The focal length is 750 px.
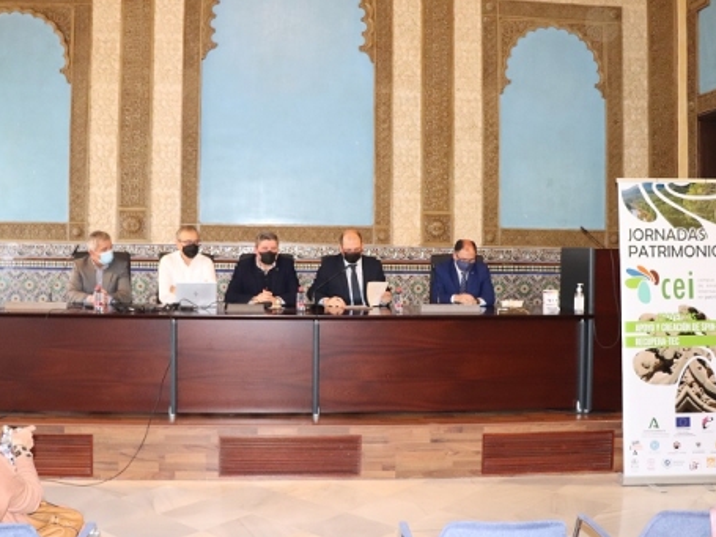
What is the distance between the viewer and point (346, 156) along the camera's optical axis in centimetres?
708

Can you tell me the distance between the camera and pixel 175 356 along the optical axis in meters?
4.55

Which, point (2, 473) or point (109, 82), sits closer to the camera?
point (2, 473)

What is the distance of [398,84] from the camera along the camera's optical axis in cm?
708

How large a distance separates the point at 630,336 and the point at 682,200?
889 millimetres

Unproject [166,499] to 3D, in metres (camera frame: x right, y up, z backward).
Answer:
(-1.07, -1.29, -4.18)

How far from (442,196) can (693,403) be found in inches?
124

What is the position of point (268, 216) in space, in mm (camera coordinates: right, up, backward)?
(-835, 483, -6978)

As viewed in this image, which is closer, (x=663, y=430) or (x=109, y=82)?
(x=663, y=430)

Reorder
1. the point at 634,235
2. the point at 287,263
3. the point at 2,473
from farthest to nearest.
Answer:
the point at 287,263 → the point at 634,235 → the point at 2,473

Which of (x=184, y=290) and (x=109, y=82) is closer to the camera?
(x=184, y=290)

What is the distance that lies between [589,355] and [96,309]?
10.3 ft

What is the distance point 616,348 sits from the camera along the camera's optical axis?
4.97 metres

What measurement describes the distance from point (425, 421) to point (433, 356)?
0.40m

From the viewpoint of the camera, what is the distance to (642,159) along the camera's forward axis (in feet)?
24.3

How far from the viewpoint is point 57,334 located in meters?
4.52

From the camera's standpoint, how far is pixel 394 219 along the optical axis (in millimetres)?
7099

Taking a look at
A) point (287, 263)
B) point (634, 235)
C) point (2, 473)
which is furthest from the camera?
point (287, 263)

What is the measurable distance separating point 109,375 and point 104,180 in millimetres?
2798

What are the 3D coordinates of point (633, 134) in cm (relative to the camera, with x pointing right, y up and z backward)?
(268, 131, -740)

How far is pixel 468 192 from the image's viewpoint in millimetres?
7164

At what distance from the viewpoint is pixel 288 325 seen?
4.61 meters

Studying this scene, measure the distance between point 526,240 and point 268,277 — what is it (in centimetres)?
268
